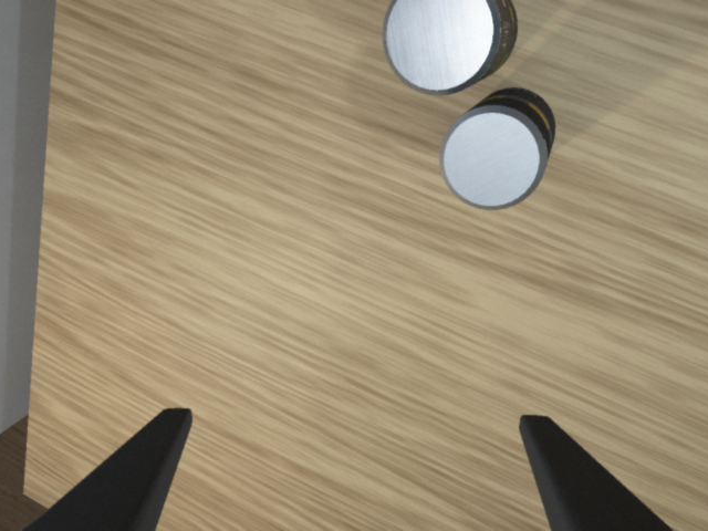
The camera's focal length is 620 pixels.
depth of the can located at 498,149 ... 38 cm.
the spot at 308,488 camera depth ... 70 cm.
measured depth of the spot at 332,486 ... 69 cm.
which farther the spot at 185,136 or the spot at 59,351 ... The spot at 59,351.
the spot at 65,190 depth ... 67 cm.
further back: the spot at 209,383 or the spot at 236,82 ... The spot at 209,383.
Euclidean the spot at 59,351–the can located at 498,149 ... 62 cm.
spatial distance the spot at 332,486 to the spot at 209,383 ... 18 cm.
